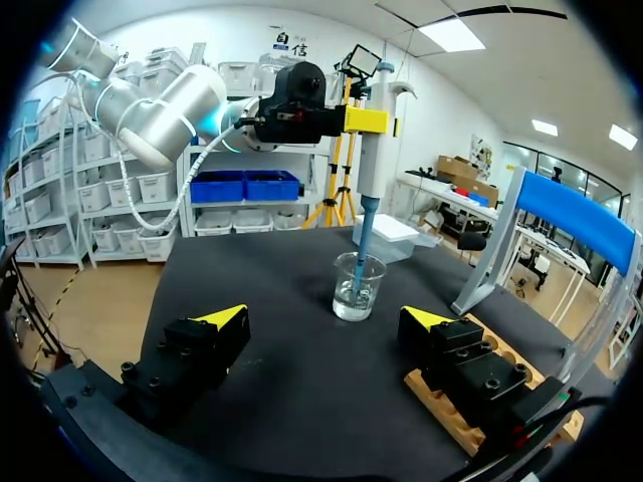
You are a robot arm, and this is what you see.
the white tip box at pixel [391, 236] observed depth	0.43 m
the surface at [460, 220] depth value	2.78 m
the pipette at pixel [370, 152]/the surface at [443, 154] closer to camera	The pipette at pixel [370, 152]
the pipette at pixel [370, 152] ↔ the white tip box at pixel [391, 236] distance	0.26 m
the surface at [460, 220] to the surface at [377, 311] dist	3.18 m
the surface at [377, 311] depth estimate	0.31 m
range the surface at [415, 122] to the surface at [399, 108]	0.35 m
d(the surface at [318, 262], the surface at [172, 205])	1.49 m
